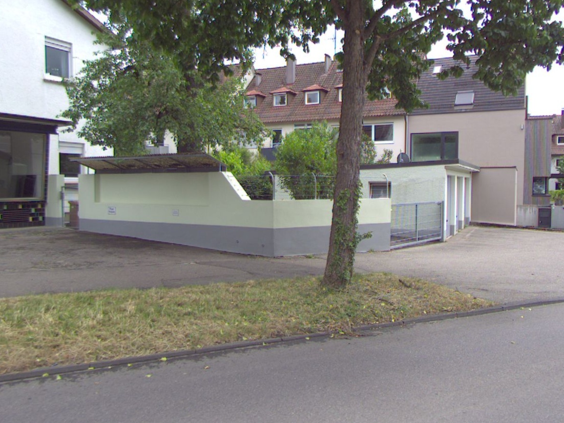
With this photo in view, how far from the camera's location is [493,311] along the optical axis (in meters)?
7.13

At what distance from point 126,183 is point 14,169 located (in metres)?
4.73

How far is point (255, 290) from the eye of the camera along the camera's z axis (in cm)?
695

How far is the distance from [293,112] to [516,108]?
1529 centimetres

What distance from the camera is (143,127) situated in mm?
10925

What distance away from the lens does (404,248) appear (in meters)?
13.1

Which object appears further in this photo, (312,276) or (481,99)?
(481,99)

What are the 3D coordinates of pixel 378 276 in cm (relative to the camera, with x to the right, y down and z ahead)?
(153, 99, 801)

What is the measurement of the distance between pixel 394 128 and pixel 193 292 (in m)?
30.7

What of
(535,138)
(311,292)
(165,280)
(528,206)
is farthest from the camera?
(535,138)

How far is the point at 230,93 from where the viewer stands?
13174mm

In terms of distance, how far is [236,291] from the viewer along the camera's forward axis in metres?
6.85

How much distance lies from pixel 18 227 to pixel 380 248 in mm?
9543

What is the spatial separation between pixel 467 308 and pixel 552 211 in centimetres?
2494

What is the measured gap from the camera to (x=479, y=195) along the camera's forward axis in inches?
938

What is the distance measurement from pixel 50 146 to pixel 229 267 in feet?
34.3

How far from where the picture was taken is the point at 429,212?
16426 millimetres

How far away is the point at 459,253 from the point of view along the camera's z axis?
1296 centimetres

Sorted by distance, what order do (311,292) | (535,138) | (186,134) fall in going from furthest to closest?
1. (535,138)
2. (186,134)
3. (311,292)

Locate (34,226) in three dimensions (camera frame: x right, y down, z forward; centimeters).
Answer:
(-689, 39, 1389)

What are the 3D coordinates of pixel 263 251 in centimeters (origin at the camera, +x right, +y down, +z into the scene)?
(-41, 86, 1121)

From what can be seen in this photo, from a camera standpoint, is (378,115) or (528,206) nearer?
(528,206)

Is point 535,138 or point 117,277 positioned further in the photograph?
point 535,138
